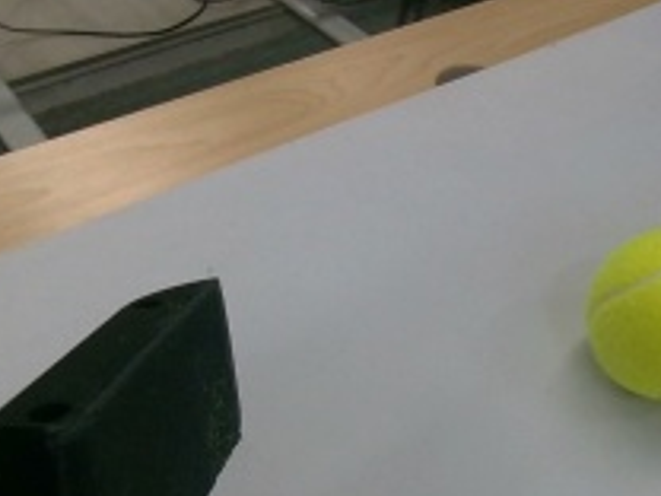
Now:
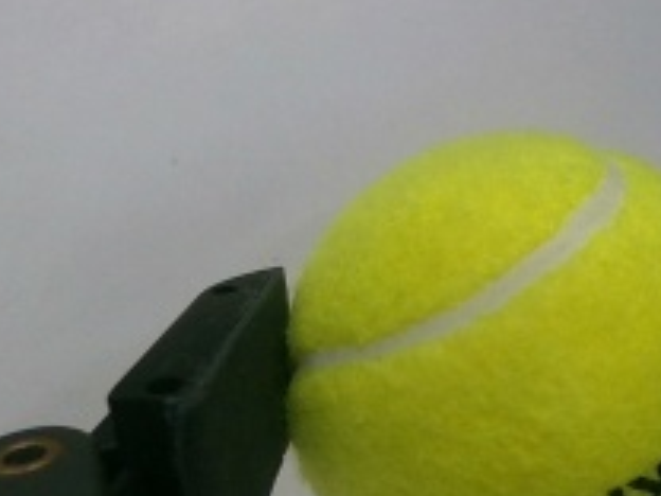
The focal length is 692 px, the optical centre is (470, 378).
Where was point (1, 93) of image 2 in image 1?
[404, 187]
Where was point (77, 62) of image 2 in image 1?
[439, 171]
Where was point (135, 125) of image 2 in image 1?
[475, 205]
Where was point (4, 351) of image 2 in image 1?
[431, 310]
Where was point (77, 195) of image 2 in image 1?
[453, 239]
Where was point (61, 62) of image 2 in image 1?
[431, 171]
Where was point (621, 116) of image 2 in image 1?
out of view
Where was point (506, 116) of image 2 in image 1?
out of view
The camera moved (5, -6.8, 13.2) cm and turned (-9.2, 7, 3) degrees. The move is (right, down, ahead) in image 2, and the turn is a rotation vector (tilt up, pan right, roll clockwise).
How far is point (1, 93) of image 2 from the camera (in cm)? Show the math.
Same point in image 1: (404, 187)
Lens distortion: small
Corrected for the turn = (404, 187) rotated by (9.2, -7, -3) degrees = (296, 62)
Disparity in x = 296 - 1 = 295 px
Pixels from centre = 296 - 470 = -174 px
Depth = (focal length * move right - pixels from centre * move ahead) / disparity = (692 * 5 - (-174) * 13.2) / 295 = (3460 - (-2296.8)) / 295 = 5756.8 / 295 = 19.5 cm
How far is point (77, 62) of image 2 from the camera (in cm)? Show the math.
Same point in image 1: (439, 171)
Lens distortion: small
Corrected for the turn = (439, 171) rotated by (9.2, -7, -3) degrees = (334, 43)
Disparity in x = 334 - 77 = 257 px
Pixels from centre = 334 - 470 = -136 px
Depth = (focal length * move right - pixels from centre * move ahead) / disparity = (692 * 5 - (-136) * 13.2) / 257 = (3460 - (-1795.2)) / 257 = 5255.2 / 257 = 20.4 cm
